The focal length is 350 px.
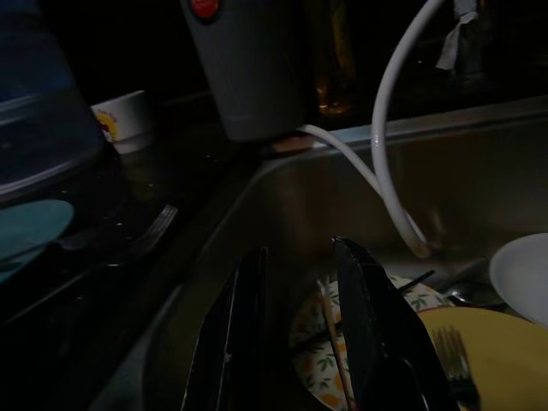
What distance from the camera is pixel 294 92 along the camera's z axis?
0.400 meters

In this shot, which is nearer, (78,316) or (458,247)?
(78,316)

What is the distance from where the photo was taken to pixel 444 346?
30.6 cm

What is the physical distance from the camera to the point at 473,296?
0.387 metres

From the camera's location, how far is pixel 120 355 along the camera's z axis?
194 millimetres

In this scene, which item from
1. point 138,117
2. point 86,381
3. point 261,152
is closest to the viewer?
point 86,381

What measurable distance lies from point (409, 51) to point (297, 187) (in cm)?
18.7

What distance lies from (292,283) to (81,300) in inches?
10.04

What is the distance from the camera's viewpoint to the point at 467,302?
0.385 metres

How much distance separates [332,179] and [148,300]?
249mm

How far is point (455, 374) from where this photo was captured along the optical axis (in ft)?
0.953

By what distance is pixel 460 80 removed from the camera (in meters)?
0.392

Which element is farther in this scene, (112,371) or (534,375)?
(534,375)

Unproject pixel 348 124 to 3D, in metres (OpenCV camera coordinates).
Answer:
(0.090, -0.089, 0.409)

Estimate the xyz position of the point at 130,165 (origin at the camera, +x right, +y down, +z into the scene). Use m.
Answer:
(-0.197, -0.046, 0.471)

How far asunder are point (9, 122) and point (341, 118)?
43.2 cm

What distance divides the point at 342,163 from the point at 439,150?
10.2cm

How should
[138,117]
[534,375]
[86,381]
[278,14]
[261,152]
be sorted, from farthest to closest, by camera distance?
1. [138,117]
2. [261,152]
3. [278,14]
4. [534,375]
5. [86,381]

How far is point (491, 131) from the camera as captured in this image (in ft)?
1.122

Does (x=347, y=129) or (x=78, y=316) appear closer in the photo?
(x=78, y=316)

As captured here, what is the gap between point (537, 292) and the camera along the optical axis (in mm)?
345

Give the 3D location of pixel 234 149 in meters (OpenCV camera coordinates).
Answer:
(-0.047, -0.059, 0.408)

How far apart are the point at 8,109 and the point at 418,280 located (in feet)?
1.838
